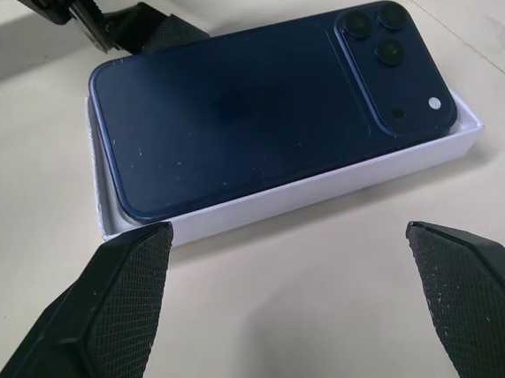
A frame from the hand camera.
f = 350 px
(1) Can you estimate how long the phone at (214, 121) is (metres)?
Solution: 0.167 m.
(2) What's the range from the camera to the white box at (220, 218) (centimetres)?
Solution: The white box at (220, 218) sits about 15.5 cm away.
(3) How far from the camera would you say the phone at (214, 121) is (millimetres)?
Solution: Close to 159 mm.
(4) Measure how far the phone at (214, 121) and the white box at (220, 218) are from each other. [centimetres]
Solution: ~4.5 cm
